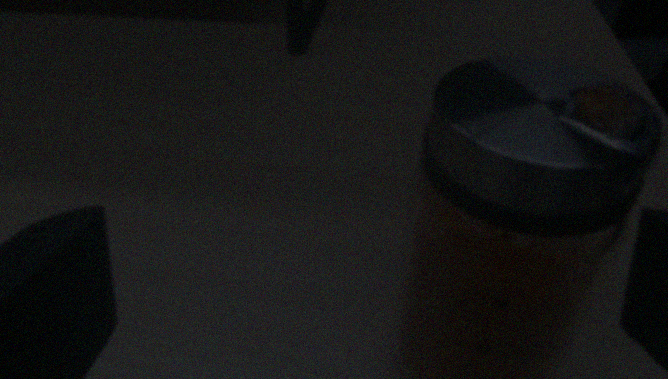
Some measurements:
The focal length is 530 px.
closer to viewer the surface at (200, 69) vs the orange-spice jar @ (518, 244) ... orange-spice jar @ (518, 244)
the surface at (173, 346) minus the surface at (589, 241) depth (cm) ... 6.6
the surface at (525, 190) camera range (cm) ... 11.1
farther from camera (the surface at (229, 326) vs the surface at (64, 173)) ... surface at (64, 173)
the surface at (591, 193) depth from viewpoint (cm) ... 10.9
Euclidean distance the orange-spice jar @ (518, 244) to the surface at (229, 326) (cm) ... 11.4
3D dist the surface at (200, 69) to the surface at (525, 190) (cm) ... 29.3
